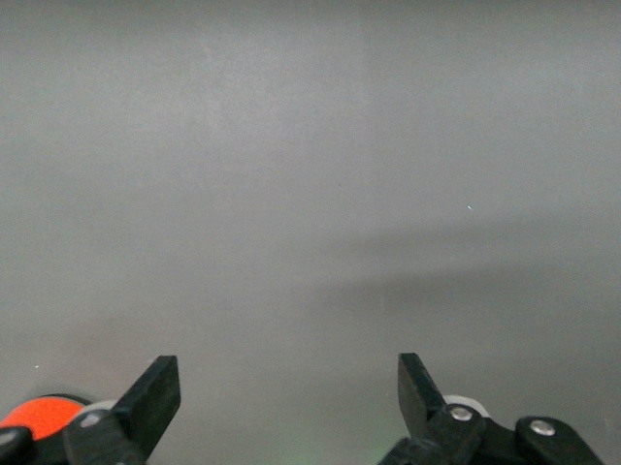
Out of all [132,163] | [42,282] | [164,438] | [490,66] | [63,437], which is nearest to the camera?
[63,437]

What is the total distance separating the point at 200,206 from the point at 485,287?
440 mm

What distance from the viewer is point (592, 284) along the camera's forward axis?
56.3cm

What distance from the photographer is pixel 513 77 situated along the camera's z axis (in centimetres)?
49.9

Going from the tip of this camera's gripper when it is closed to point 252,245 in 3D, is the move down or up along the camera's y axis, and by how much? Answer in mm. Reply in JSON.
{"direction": "up", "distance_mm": 49}

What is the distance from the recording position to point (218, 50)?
49.5 cm

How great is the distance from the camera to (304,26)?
48.8 centimetres

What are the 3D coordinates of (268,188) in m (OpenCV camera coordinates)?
(-0.064, -0.069, 0.535)

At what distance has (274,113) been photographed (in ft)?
1.680

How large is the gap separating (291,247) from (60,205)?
1.122ft

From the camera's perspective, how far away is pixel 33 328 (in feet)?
1.929

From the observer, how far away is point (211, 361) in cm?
59.7

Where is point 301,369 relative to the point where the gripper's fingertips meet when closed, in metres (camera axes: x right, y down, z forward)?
(-0.009, 0.150, 0.434)

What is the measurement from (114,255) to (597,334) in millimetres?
750

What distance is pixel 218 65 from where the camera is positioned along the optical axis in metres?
0.499

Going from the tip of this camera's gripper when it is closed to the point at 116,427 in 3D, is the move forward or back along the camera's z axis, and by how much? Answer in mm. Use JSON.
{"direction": "back", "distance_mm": 62}

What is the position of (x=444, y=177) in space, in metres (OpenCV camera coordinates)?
(0.185, -0.083, 0.529)

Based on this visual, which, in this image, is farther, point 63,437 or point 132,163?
point 132,163

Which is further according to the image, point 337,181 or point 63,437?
point 337,181

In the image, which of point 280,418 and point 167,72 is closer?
point 167,72

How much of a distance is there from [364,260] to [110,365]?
441mm

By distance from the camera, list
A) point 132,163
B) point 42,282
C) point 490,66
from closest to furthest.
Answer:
1. point 490,66
2. point 132,163
3. point 42,282

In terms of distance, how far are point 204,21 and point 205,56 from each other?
0.140 ft

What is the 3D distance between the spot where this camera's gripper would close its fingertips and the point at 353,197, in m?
0.396

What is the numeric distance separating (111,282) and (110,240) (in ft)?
0.215

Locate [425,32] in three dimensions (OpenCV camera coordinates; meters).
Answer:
(0.146, -0.268, 0.488)

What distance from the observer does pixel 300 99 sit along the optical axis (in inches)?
19.98
